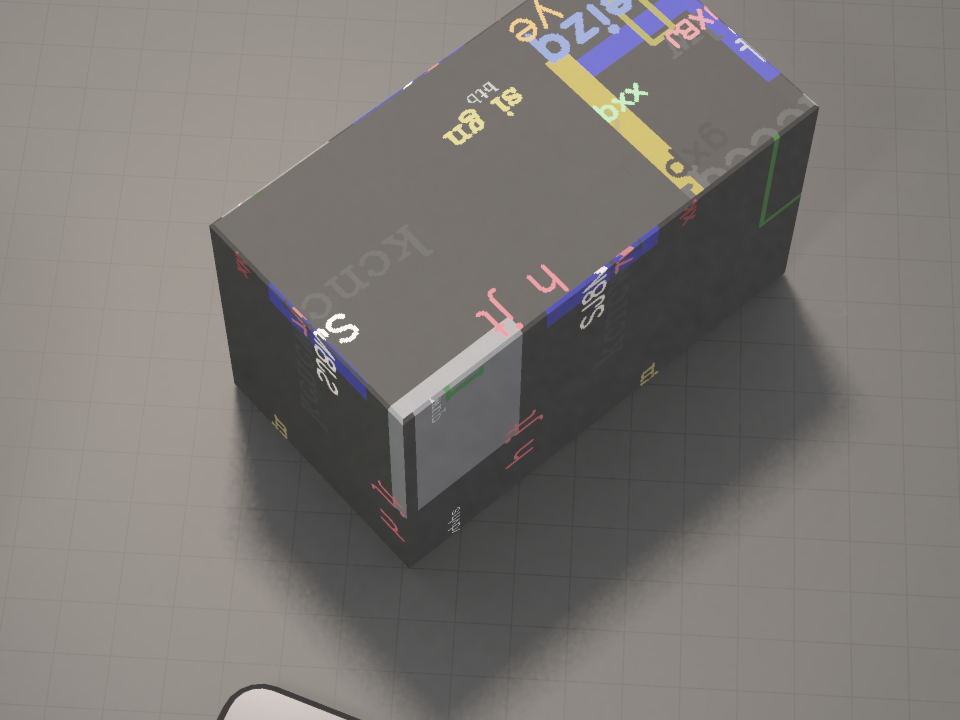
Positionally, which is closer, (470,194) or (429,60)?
(470,194)

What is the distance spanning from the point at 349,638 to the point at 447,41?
0.173m

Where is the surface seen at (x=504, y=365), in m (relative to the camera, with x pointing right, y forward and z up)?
(0.005, 0.577, -0.001)

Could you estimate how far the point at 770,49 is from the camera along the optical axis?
0.700 meters

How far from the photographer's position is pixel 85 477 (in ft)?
2.090

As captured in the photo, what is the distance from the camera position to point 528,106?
0.599 m

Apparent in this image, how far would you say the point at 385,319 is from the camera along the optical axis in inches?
22.52

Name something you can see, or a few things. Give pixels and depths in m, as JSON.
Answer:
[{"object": "box", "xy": [510, 251], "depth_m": 0.581}]

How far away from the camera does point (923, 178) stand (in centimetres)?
68.0

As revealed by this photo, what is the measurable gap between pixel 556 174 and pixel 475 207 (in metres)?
0.020

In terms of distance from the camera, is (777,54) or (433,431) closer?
(433,431)

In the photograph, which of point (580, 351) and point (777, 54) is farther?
point (777, 54)

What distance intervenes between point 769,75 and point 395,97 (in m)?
0.086

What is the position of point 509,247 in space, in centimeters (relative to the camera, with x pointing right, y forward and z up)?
(0.7, 58.1, 2.5)

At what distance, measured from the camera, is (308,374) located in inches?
23.36

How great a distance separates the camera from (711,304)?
0.643 m

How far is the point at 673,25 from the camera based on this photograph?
24.04 inches

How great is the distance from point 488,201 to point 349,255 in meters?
0.034
